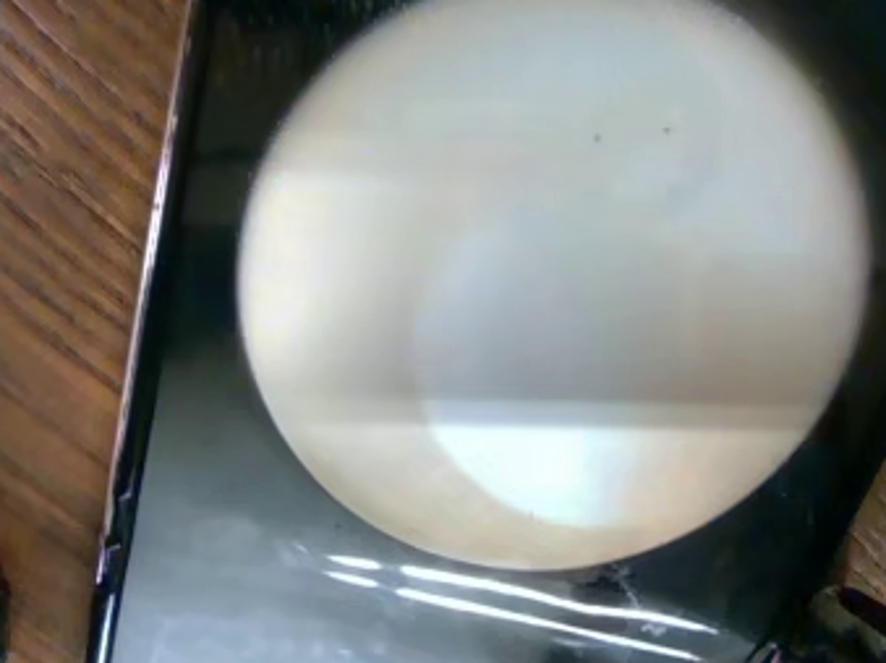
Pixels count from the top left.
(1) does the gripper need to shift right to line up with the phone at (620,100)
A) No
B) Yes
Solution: B
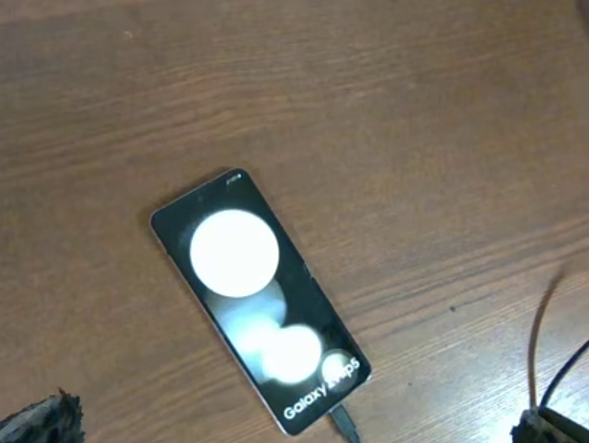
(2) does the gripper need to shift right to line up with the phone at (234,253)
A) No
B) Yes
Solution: A
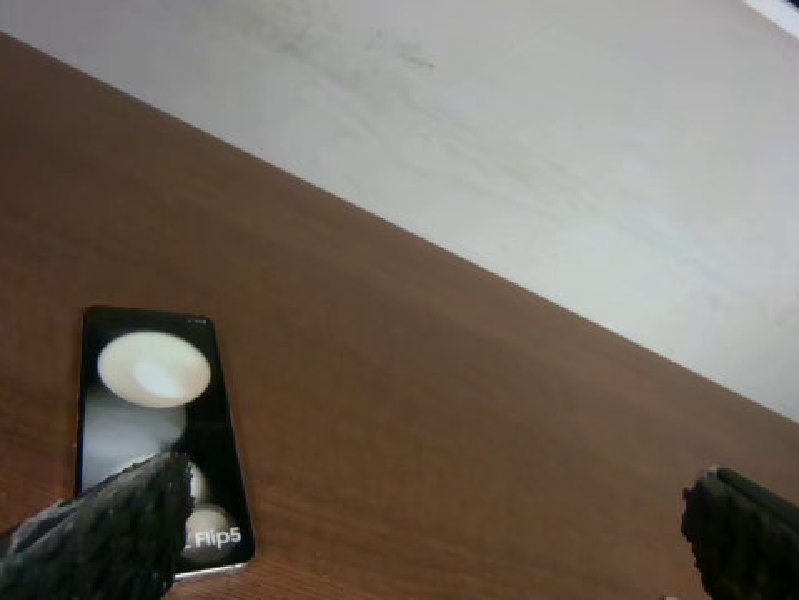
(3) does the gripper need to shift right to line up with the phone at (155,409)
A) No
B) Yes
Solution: A
